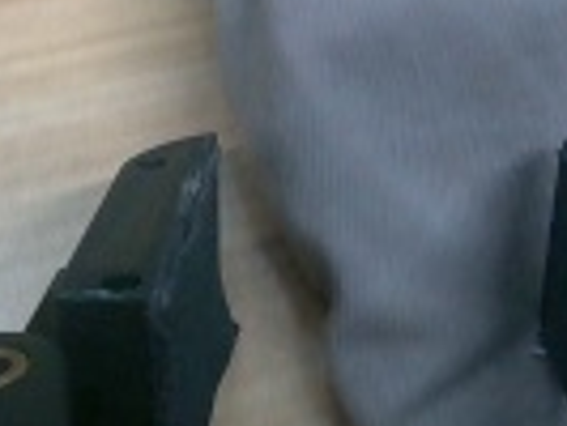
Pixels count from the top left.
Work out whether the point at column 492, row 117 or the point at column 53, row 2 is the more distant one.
the point at column 53, row 2
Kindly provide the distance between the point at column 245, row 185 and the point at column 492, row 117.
1.3 inches
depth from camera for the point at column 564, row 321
3.4 inches
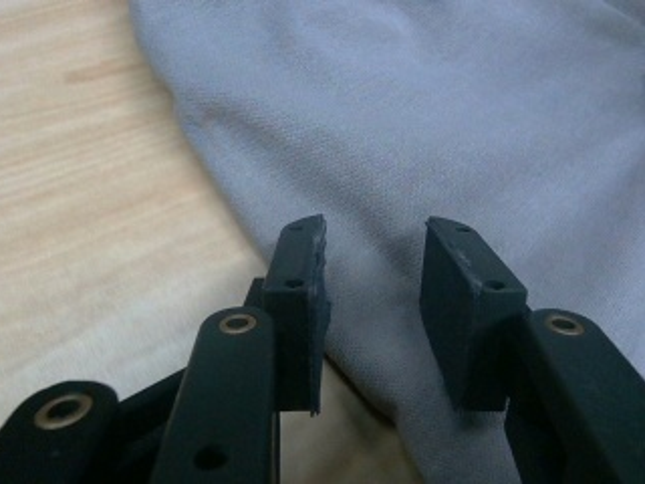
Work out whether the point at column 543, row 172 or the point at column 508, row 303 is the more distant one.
the point at column 543, row 172
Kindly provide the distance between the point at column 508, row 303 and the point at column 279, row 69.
3.9 inches
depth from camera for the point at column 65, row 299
4.4 inches
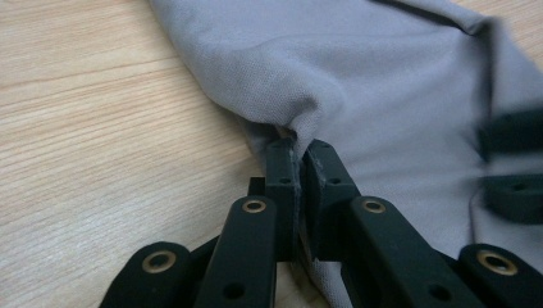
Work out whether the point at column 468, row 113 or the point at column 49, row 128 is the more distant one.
the point at column 468, row 113
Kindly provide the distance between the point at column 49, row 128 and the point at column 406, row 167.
5.7 inches
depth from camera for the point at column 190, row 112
4.9 inches
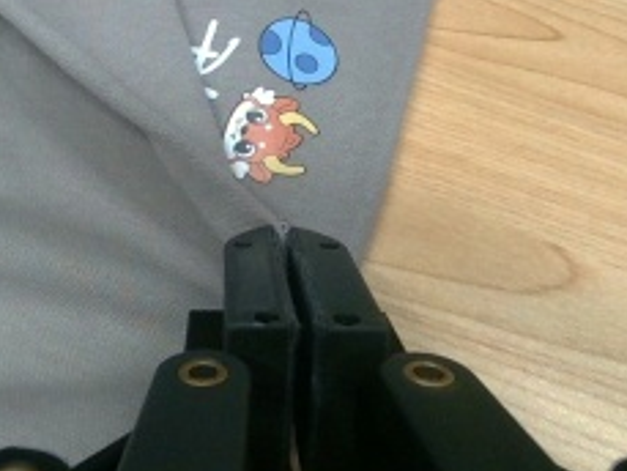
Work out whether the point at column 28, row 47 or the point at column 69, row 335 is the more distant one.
the point at column 28, row 47
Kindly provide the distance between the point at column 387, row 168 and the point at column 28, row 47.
3.2 inches
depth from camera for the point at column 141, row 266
3.8 inches
